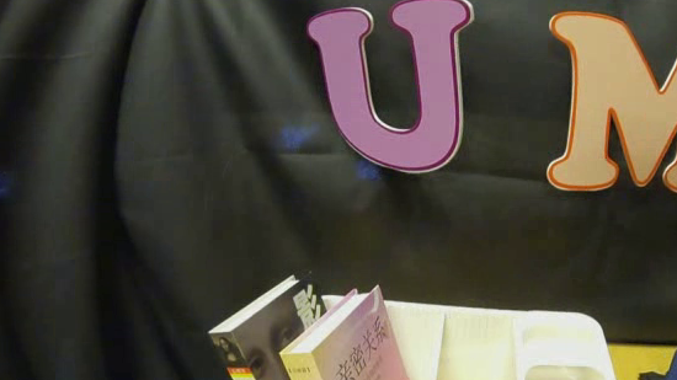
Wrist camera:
Estimate the camera's range to point (x=120, y=89).
About 620 millimeters
Estimate the camera's range to point (x=241, y=272).
About 698 millimeters
Estimate the camera's range to point (x=145, y=273).
About 655 millimeters
Estimate the camera's range to point (x=314, y=67).
About 611 millimeters
Estimate the camera's range to point (x=72, y=135).
About 542 millimeters
